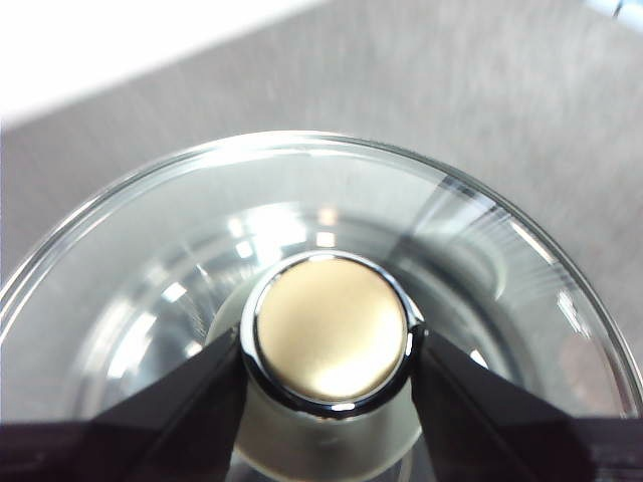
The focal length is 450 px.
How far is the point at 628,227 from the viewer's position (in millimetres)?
484

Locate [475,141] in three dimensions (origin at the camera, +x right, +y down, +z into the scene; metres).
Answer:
(0.177, -0.121, 0.550)

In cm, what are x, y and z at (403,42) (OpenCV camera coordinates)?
(10.8, -28.7, 66.1)

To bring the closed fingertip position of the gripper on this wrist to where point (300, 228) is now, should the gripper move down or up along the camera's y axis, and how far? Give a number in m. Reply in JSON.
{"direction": "up", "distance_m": 0.034}

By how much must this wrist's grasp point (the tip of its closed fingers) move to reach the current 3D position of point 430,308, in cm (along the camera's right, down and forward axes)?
(4.9, 0.5, 8.7)

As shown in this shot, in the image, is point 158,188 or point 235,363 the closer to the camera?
point 235,363

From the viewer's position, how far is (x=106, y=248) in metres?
0.204

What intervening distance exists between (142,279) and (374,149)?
0.420ft

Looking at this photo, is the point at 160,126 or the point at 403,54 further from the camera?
the point at 403,54

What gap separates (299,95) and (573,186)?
0.340m

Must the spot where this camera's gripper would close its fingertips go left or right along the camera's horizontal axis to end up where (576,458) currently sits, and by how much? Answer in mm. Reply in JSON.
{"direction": "right", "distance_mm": 30}

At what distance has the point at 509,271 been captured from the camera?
0.209 metres

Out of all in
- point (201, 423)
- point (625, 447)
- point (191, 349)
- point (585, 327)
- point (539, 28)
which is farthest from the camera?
point (539, 28)

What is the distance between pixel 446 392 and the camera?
0.314 ft

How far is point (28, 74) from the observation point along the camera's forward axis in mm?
509

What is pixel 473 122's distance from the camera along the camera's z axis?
57.1 centimetres

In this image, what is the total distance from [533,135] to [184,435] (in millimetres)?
577

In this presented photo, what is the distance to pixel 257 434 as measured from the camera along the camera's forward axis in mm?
119

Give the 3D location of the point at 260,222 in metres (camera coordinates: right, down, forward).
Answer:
(-0.034, -0.010, 0.227)

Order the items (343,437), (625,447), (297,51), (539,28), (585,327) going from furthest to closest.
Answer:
(539,28)
(297,51)
(585,327)
(343,437)
(625,447)

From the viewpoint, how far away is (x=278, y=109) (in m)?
0.559

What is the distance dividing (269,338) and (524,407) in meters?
0.056

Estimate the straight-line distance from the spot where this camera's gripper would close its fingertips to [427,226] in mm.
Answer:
108

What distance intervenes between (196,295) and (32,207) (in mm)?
341

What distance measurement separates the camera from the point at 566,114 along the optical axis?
585 millimetres

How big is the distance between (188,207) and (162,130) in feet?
1.152

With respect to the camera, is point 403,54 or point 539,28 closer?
point 403,54
